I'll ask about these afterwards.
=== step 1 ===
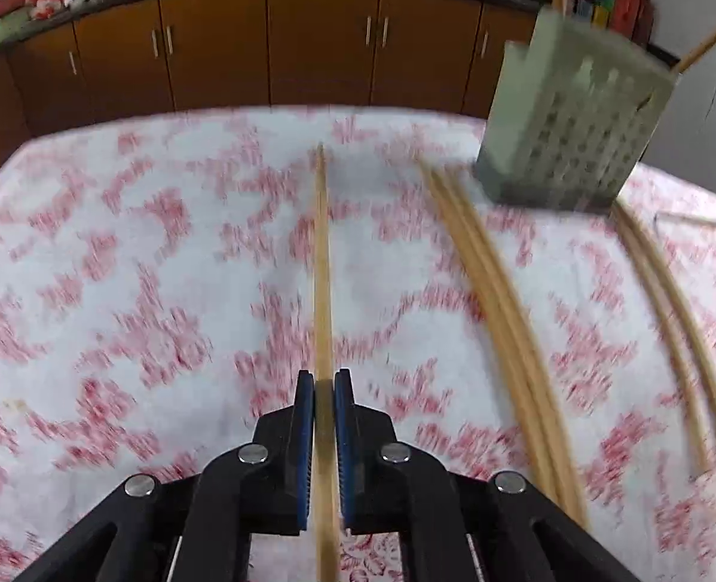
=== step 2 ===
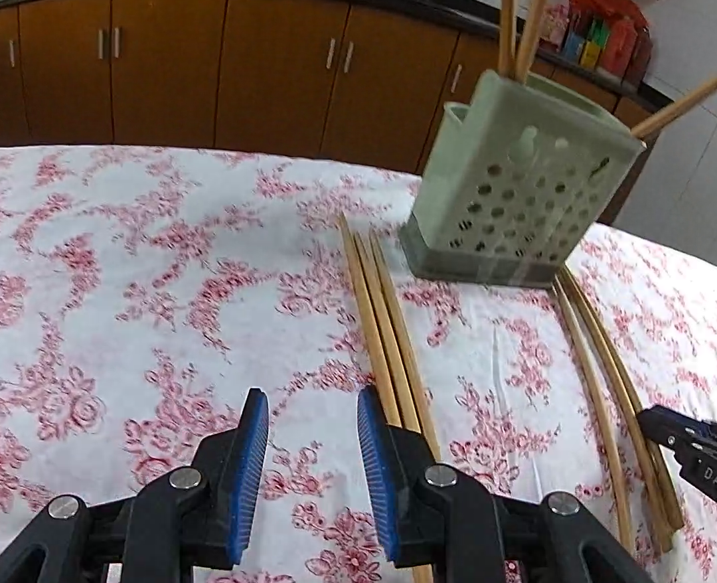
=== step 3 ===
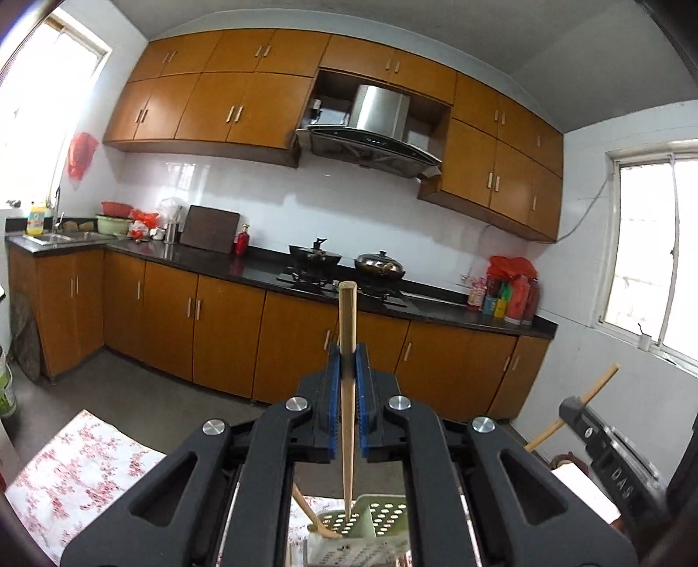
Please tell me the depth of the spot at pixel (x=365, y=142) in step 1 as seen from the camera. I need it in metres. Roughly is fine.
0.27
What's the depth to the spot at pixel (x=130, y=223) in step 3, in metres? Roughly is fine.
1.46
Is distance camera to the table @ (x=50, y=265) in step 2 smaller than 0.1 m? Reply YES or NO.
NO.
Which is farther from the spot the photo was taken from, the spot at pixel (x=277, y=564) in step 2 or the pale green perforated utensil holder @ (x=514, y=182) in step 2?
pale green perforated utensil holder @ (x=514, y=182) in step 2
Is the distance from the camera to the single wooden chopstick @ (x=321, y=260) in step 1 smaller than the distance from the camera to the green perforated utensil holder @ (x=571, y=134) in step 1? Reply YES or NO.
YES.
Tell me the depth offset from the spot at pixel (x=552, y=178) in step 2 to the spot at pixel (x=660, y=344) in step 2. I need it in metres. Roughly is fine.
0.08
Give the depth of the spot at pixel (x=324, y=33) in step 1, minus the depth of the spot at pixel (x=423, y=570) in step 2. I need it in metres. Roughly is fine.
0.89
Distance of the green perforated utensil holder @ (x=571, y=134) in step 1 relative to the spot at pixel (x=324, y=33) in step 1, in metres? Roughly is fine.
1.16
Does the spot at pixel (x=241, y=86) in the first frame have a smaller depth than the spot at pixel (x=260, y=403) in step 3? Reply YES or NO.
YES.
